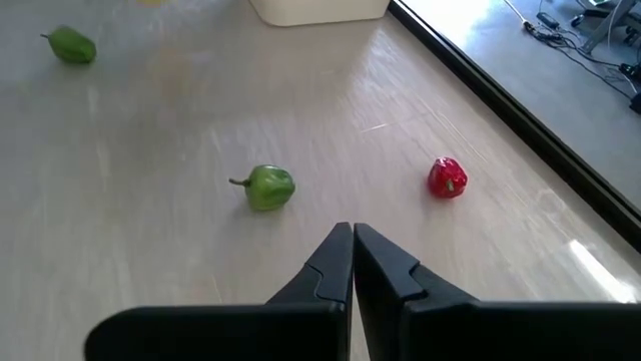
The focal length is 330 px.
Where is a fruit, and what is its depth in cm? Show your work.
Position in the image: (270, 187)
Edges: (247, 197), (291, 175)
Size in the image = √((291 − 247)² + (197 − 175)²) = 49 px
Real size ≈ 3.5 cm
Distance from the camera = focal length × real size ÷ size in the image = 330 × 3.5 ÷ 49 = 23.6 cm
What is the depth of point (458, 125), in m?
0.34
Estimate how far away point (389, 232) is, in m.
0.25
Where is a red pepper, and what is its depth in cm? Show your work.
Position in the image: (446, 178)
Edges: (439, 196), (456, 161)
Size in the image = √((456 − 439)² + (196 − 161)²) = 39 px
Real size ≈ 3.4 cm
Distance from the camera = focal length × real size ÷ size in the image = 330 × 3.4 ÷ 39 = 28.8 cm
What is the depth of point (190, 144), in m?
0.27
